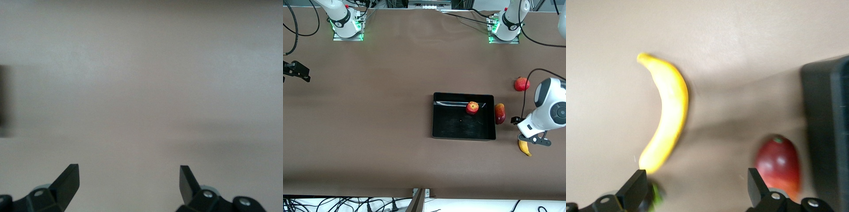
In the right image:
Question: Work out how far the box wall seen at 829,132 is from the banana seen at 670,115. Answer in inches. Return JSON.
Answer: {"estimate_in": 7.6}

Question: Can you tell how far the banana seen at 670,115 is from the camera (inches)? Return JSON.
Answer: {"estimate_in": 9.5}

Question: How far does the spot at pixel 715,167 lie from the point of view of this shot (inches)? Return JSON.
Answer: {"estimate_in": 11.5}

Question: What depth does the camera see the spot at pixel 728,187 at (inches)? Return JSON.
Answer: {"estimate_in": 11.8}

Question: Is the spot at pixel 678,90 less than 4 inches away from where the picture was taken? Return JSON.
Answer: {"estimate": false}

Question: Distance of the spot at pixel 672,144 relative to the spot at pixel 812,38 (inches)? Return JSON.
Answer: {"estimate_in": 9.5}

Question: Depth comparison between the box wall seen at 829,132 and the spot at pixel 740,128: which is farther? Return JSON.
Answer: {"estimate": "spot at pixel 740,128"}

